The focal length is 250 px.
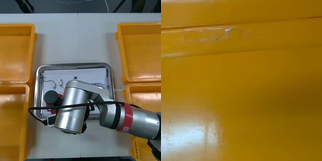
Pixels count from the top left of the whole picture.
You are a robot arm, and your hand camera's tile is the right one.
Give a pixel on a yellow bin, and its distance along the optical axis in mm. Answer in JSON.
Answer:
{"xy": [238, 90], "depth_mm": 210}

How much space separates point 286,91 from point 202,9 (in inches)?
4.66

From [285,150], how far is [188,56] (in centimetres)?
15.3

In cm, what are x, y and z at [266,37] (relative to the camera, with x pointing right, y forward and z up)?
(1.2, 12.4, 2.1)

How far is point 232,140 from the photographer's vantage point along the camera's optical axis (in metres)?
0.234

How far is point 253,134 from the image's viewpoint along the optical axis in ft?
0.759

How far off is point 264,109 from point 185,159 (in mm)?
93

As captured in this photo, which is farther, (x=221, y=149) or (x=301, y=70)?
(x=221, y=149)

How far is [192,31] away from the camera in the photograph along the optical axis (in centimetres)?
12.1

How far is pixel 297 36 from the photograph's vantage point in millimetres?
124

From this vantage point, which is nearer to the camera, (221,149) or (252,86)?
(252,86)

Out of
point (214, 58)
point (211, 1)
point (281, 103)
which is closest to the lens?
point (211, 1)

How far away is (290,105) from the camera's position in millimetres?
219

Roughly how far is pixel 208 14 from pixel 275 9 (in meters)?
0.031

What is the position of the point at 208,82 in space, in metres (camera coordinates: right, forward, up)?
(-0.027, 0.206, -0.001)

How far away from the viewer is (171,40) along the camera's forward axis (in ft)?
0.404

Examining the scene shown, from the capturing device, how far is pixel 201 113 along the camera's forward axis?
220mm

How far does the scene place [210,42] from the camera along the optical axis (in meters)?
0.124
